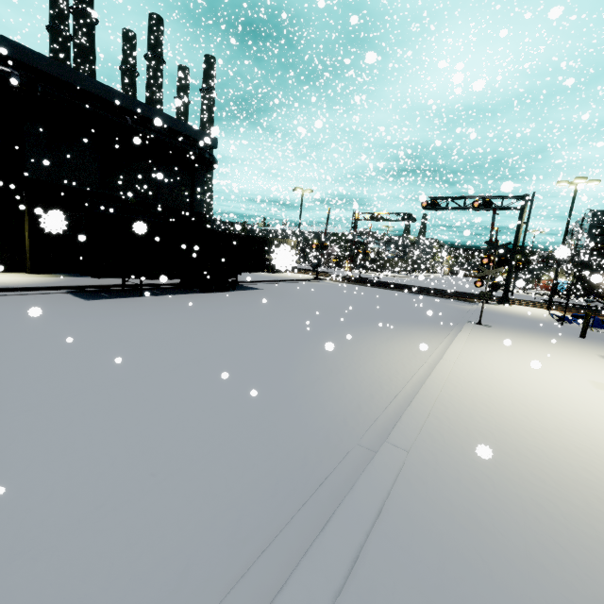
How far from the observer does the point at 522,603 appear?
235cm

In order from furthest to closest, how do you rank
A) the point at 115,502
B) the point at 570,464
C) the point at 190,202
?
the point at 190,202, the point at 570,464, the point at 115,502

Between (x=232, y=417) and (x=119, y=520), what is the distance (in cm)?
212

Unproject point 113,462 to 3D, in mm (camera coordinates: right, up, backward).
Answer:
(-2320, -1982, -3721)

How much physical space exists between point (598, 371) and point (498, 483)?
26.9 feet

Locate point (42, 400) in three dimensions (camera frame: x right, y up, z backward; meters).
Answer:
(-4.23, -1.61, -4.93)

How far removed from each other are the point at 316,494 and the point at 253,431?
151 cm

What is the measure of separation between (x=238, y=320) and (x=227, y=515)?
881 centimetres

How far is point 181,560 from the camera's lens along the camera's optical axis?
8.80ft

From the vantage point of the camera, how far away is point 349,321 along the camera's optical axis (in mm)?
13586

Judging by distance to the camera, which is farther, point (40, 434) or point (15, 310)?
point (15, 310)

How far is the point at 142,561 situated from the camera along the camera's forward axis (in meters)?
2.63

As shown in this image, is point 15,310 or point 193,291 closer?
point 15,310

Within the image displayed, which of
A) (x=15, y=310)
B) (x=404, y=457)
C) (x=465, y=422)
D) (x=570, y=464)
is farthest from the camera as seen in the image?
(x=15, y=310)

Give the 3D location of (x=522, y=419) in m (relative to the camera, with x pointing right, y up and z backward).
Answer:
(3.92, -2.09, -5.37)

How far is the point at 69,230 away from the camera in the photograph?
12.8m

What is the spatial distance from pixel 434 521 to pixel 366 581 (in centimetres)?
103

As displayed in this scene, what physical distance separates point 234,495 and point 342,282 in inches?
1223

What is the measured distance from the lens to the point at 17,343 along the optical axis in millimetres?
7203

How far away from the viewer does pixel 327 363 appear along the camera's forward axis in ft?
26.1

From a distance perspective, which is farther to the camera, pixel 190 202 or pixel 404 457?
pixel 190 202

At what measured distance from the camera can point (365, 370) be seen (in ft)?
25.4

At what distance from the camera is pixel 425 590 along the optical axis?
2.38 metres
